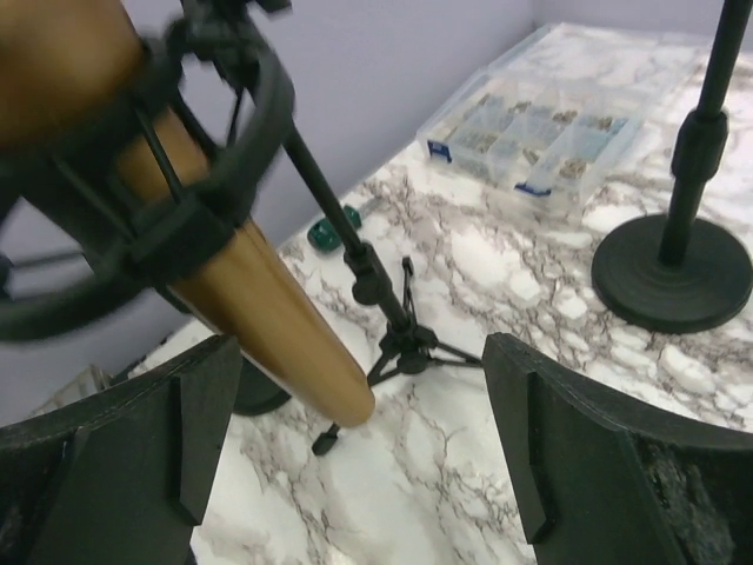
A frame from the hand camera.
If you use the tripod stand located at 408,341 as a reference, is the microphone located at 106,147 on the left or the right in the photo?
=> left
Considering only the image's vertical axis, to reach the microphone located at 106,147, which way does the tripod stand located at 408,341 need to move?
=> up
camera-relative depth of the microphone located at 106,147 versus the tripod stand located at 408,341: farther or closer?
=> closer
